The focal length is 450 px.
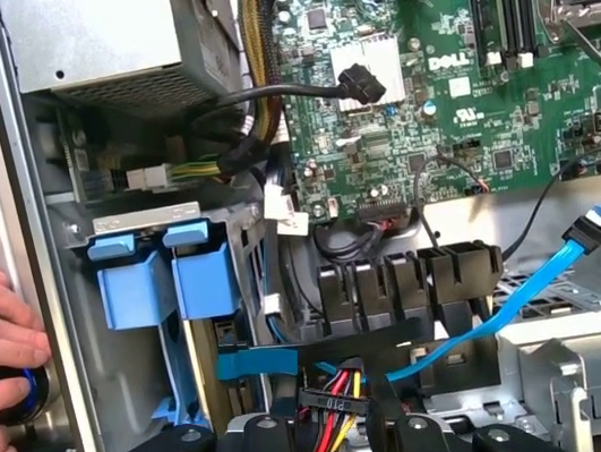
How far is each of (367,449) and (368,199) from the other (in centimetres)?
15.7

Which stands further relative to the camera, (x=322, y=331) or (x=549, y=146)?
(x=549, y=146)

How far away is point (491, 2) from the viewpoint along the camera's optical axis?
271 millimetres

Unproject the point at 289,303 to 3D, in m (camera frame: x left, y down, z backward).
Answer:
(0.007, 0.050, -0.293)

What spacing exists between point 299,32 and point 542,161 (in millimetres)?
189

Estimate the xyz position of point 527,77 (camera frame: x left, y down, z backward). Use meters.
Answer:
(-0.154, -0.100, -0.298)

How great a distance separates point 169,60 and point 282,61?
15.4 centimetres

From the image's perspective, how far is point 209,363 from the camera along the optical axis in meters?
0.191

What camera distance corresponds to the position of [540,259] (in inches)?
12.90

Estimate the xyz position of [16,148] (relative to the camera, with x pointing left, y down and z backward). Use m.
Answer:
(0.106, -0.029, -0.163)

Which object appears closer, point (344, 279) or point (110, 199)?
point (110, 199)

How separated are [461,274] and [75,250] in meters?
0.189

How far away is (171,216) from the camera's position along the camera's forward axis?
0.178 meters

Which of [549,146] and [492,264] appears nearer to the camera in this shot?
[492,264]

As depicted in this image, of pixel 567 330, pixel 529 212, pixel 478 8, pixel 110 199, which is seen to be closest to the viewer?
pixel 110 199

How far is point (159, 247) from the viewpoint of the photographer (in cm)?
19.3

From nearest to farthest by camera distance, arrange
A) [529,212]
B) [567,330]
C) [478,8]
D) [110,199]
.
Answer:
1. [110,199]
2. [567,330]
3. [478,8]
4. [529,212]

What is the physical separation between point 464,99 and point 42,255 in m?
0.267

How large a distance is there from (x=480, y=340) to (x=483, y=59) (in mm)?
182

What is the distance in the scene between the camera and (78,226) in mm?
197

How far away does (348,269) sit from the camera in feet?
0.866

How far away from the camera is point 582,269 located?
0.885 ft

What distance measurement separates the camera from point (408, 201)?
0.312 m
